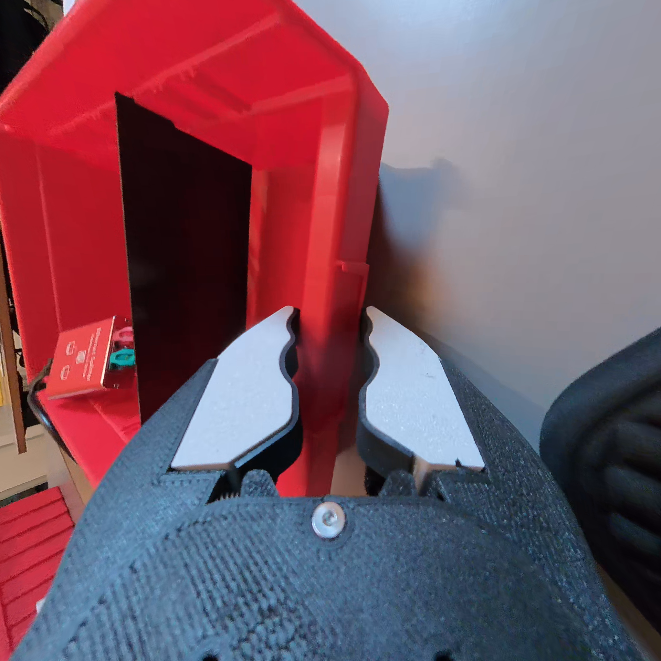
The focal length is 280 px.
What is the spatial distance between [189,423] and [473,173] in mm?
143

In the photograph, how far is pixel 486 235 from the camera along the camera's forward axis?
121 millimetres

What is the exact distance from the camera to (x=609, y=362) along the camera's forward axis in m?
0.10

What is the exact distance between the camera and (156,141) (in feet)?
0.44

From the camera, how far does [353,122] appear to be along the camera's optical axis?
0.307ft

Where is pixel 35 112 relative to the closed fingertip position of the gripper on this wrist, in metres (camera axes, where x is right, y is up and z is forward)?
(-0.183, 0.126, 0.028)

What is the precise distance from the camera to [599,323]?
0.338 feet

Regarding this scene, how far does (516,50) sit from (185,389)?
0.17 metres

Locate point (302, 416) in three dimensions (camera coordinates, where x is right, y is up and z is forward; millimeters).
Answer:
(-12, -39, 125)

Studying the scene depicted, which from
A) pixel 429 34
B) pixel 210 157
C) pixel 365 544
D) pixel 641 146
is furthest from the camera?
pixel 210 157

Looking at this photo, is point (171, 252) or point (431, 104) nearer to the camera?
point (431, 104)

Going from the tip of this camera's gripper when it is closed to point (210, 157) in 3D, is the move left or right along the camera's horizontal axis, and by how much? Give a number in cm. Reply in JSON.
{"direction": "left", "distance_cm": 6.7}

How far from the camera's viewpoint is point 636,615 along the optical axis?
105 mm

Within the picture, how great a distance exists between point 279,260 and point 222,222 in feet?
0.13

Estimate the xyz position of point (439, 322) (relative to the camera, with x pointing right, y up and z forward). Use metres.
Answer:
(0.054, 0.004, 0.137)

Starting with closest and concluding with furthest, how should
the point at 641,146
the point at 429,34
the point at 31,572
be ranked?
the point at 641,146, the point at 429,34, the point at 31,572

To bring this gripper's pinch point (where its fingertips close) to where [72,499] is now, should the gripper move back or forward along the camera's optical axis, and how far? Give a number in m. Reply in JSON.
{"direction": "forward", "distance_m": 0.321}

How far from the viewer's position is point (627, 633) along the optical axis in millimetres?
107

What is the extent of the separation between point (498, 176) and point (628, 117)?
0.124 feet

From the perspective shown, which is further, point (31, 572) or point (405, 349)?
point (31, 572)

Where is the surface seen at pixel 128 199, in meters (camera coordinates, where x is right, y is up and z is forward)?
(-0.095, 0.062, 0.131)

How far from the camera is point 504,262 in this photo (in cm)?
11.8

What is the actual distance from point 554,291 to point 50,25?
3581mm

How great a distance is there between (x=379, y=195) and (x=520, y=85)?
6.6cm

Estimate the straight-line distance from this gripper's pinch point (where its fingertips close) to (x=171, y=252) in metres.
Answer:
0.09

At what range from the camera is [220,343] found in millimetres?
193
